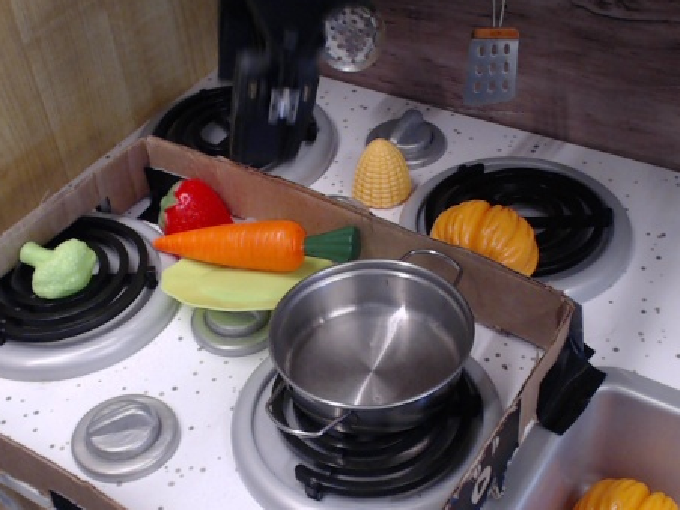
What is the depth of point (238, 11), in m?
0.390
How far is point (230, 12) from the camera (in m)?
0.390
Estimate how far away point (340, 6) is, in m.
0.346
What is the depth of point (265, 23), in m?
0.330
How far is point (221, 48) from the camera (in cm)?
40.3
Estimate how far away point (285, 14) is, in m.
0.335
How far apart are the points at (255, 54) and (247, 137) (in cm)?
3.4
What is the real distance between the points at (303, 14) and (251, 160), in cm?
6.5
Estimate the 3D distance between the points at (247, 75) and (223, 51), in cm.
7.9
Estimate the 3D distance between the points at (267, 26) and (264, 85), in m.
0.021
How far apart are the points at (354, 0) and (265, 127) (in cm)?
5.9
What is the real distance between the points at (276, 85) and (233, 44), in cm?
8.4
